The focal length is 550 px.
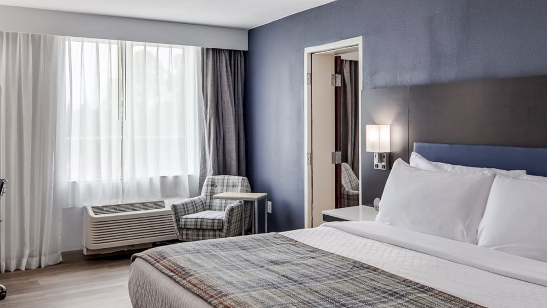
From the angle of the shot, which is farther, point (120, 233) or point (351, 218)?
point (120, 233)

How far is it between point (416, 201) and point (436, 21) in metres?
1.41

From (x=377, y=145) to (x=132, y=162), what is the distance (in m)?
2.98

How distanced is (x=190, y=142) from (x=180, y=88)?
0.62 metres

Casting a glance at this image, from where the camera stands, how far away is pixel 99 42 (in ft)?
19.2

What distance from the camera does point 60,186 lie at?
572cm

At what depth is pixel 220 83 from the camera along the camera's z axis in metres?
6.47

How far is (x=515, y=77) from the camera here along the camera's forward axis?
10.9 ft

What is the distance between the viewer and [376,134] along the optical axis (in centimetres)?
430

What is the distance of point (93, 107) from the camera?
5.87 m

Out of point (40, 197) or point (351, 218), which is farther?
point (40, 197)

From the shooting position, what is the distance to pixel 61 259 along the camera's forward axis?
5.71m

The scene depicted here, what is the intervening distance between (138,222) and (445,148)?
136 inches

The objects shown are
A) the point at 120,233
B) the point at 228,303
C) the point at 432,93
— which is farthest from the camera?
the point at 120,233

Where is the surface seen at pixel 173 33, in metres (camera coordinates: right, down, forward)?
(-1.07, -1.28, 6.04)

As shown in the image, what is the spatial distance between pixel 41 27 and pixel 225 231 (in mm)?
2606

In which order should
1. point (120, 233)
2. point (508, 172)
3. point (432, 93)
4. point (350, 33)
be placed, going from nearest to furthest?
point (508, 172) < point (432, 93) < point (350, 33) < point (120, 233)

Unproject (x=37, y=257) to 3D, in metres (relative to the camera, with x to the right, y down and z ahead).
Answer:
(-2.36, 1.05, 5.53)

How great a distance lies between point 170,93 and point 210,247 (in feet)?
12.1

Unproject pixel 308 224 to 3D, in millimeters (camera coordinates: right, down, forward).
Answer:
(353, 719, 5481)

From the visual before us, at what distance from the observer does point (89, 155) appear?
588 centimetres

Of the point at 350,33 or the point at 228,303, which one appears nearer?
the point at 228,303

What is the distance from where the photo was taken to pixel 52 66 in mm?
5610
